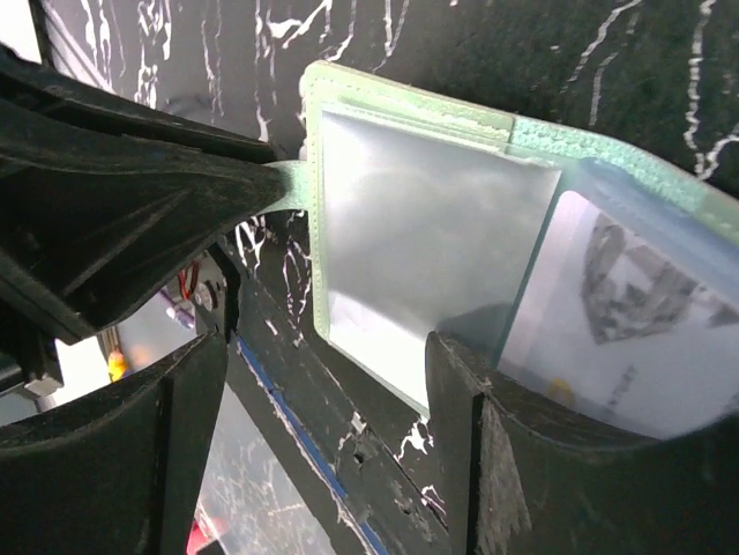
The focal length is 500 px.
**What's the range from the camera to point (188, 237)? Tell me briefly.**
The camera is separated from point (188, 237) by 165 millimetres.

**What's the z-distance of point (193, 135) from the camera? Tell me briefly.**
The range from the camera to point (193, 135) is 154 millimetres.

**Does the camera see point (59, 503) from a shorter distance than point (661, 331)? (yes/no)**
Yes.

